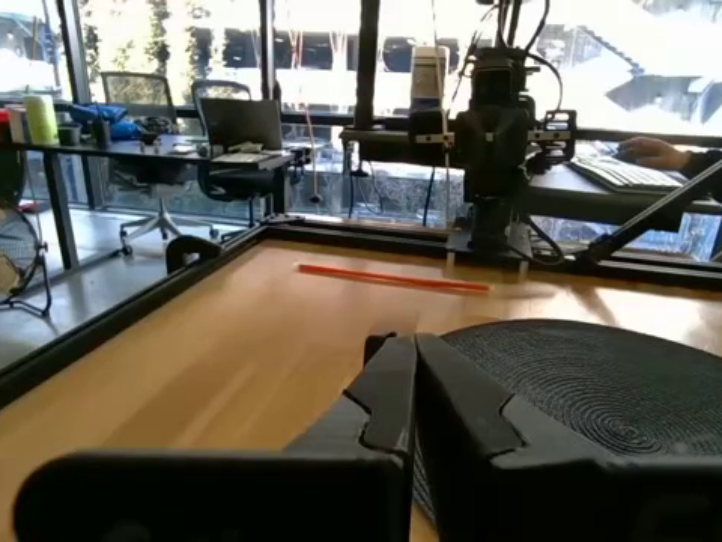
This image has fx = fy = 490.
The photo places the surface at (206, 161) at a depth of 1.95 m.
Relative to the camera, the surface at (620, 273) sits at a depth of 0.71 m.
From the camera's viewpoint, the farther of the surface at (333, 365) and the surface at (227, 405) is the surface at (333, 365).
